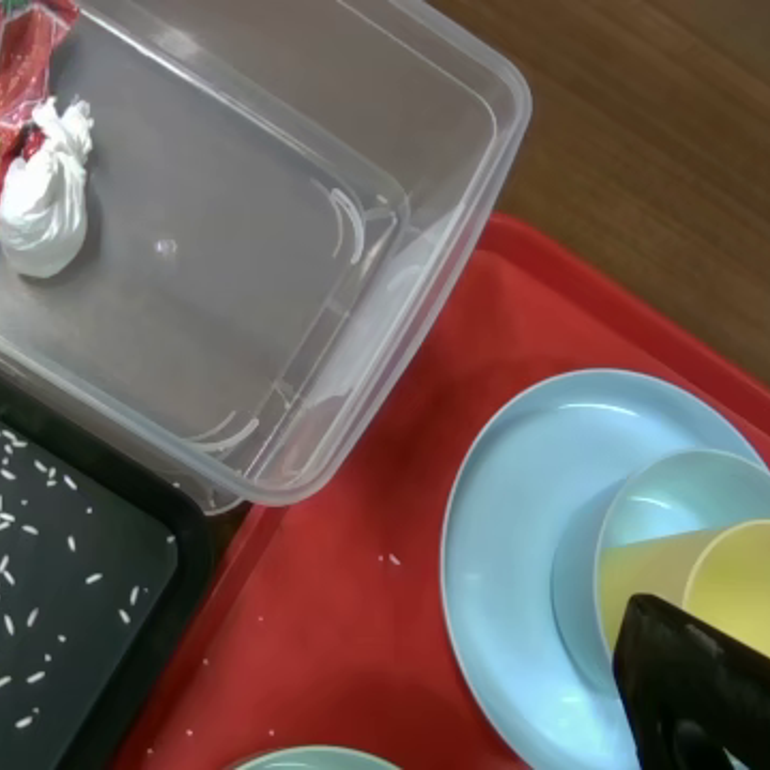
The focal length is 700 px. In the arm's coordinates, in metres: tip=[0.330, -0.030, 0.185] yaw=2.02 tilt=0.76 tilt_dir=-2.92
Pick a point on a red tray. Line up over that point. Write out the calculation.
Red tray: pixel (315, 664)
Spot straight below the gripper: (180, 602)
Gap right in the image: about 0.057 m
Gap up in the image: about -0.024 m
Image right, in the arm's axes = (cos(yaw), sin(yaw)) = (cos(2.02), sin(2.02)) = (-0.434, 0.901)
Image up, in the arm's axes = (-sin(yaw), cos(yaw)) = (-0.901, -0.434)
Move = gap right * image right + gap up * image up = 0.057 * (-0.434, 0.901) + (-0.024) * (-0.901, -0.434) = (-0.003, 0.062) m
Goal = tip + move = (0.330, -0.030) + (-0.003, 0.062) = (0.327, 0.032) m
Distance to move = sqrt((-0.003)^2 + 0.062^2) = 0.062 m
Lined up before moving (within 0.02 m)? 0.062 >= 0.02, so no
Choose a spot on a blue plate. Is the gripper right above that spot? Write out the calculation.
Blue plate: pixel (599, 420)
Spot straight below the gripper: (180, 602)
Gap right in the image: about 0.196 m
Gap up in the image: about 0.084 m
Image right, in the arm's axes = (cos(yaw), sin(yaw)) = (cos(2.02), sin(2.02)) = (-0.434, 0.901)
Image up, in the arm's axes = (-sin(yaw), cos(yaw)) = (-0.901, -0.434)
Move = gap right * image right + gap up * image up = 0.196 * (-0.434, 0.901) + 0.084 * (-0.901, -0.434) = (-0.161, 0.140) m
Goal = tip + move = (0.330, -0.030) + (-0.161, 0.140) = (0.169, 0.110) m
Distance to move = sqrt((-0.161)^2 + 0.140^2) = 0.213 m
Lined up (within 0.02 m)? 0.213 >= 0.02, so no
